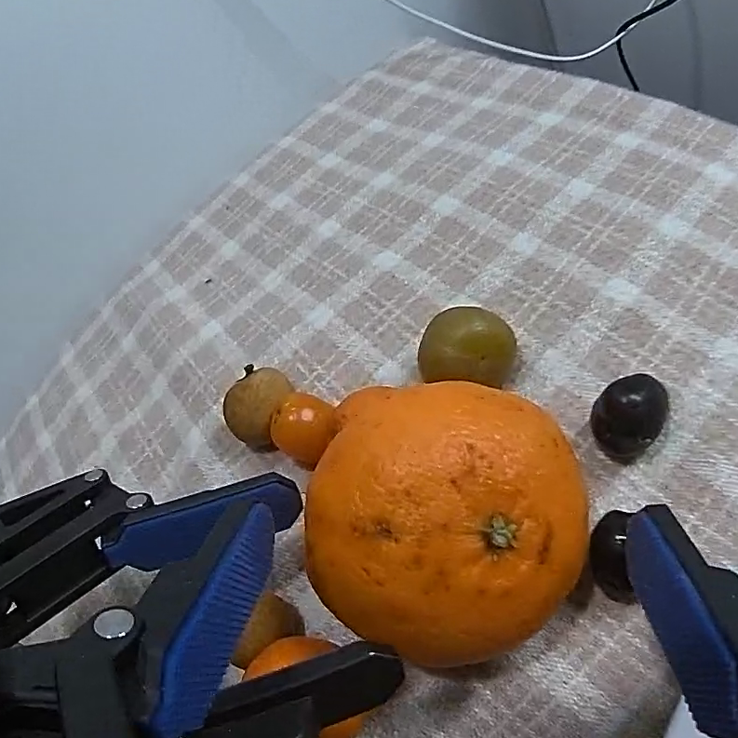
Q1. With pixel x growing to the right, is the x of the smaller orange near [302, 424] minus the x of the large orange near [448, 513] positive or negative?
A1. negative

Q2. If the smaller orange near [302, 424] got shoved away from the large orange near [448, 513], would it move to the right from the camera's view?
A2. no

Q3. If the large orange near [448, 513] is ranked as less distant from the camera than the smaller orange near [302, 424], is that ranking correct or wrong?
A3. correct

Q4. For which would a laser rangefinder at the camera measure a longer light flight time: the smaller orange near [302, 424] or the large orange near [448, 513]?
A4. the smaller orange

